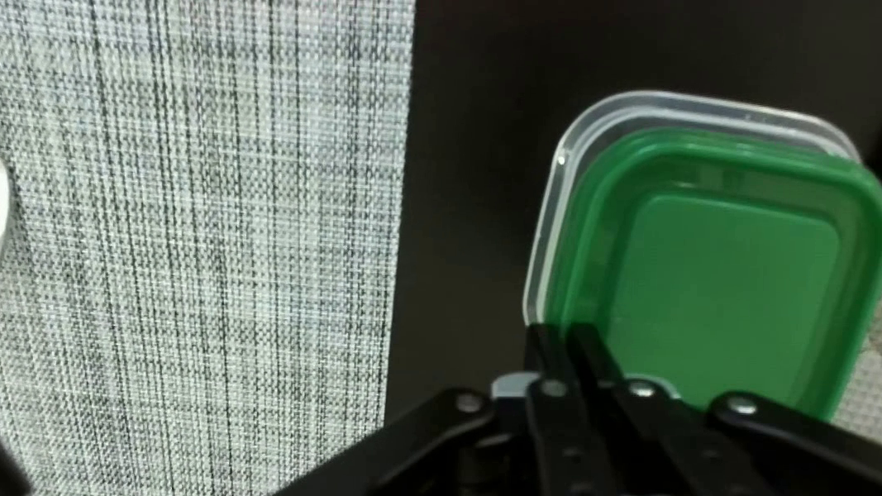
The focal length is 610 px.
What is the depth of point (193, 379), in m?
0.249
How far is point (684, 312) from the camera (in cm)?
16.7
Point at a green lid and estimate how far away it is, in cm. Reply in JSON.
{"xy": [727, 245], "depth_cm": 16.1}
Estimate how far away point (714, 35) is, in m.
0.186
